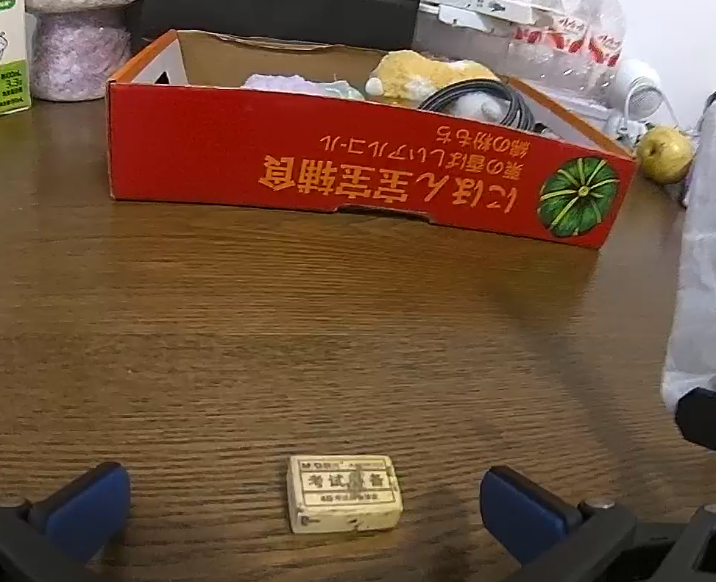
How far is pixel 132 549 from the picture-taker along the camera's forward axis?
130mm

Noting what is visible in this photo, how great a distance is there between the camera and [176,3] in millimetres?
428

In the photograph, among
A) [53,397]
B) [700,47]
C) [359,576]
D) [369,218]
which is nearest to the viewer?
[359,576]

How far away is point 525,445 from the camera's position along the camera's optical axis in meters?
0.193

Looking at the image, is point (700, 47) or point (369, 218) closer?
point (369, 218)

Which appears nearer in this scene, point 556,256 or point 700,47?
point 556,256

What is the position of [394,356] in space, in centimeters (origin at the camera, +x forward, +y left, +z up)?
(22.1, -1.5, -2.6)

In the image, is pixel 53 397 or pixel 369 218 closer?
pixel 53 397

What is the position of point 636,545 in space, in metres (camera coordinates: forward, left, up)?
(0.082, -0.051, -0.044)

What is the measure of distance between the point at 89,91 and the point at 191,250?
0.310 metres

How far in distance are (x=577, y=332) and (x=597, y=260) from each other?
101 mm

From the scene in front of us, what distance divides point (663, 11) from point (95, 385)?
32.02 inches

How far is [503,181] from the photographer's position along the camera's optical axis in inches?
12.50

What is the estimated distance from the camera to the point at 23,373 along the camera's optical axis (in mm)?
172

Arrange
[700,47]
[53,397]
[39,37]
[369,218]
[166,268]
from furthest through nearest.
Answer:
[700,47] → [39,37] → [369,218] → [166,268] → [53,397]

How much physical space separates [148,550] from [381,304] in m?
0.152

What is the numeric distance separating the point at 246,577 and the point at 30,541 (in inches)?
2.84

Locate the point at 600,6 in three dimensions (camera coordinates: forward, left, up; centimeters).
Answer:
(58.0, -31.3, 36.2)

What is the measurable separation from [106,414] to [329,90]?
0.851 ft

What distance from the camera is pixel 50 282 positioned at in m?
0.220

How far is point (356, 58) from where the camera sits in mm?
474

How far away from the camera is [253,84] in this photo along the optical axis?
0.299 meters

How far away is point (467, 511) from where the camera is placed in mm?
164
